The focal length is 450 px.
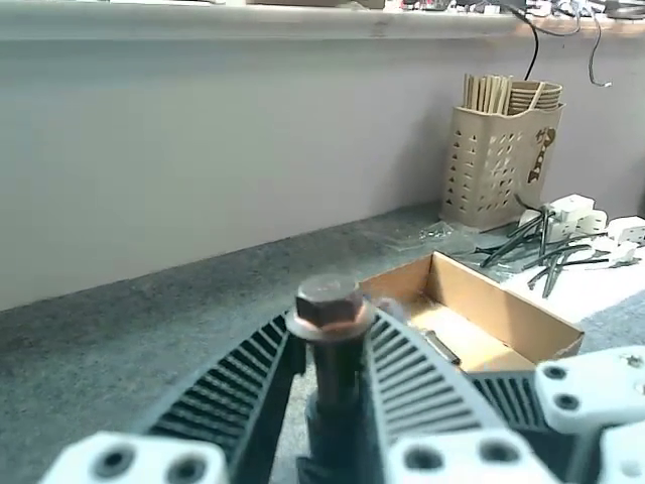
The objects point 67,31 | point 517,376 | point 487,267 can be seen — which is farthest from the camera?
point 487,267

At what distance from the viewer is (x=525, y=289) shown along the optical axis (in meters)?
0.489

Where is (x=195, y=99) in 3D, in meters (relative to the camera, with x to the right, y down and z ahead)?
(-0.129, -0.144, 0.459)

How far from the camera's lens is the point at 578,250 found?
0.560 metres

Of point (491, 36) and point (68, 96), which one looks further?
point (491, 36)

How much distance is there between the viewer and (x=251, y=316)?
0.436 meters

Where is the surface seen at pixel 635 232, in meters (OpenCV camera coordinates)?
(0.391, -0.012, 0.569)

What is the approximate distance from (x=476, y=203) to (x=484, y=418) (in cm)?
55.1

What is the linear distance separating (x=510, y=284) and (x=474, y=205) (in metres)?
0.142

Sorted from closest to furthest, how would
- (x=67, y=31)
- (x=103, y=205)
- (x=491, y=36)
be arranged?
1. (x=67, y=31)
2. (x=103, y=205)
3. (x=491, y=36)

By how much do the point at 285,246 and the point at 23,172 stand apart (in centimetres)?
28.1

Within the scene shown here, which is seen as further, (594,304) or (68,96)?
(594,304)

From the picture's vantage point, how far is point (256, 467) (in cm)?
8.8

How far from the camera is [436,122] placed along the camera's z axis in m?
0.655

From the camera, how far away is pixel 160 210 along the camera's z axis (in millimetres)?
484

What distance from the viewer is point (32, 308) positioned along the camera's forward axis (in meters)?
0.441

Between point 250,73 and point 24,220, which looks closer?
point 24,220

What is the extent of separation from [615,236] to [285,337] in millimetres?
582

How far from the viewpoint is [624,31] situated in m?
0.768

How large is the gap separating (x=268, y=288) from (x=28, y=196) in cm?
23.7

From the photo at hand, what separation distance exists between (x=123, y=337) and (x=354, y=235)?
1.005ft

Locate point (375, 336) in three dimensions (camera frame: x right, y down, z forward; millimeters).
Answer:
(13, 23, 109)

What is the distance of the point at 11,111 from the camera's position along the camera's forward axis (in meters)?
0.381
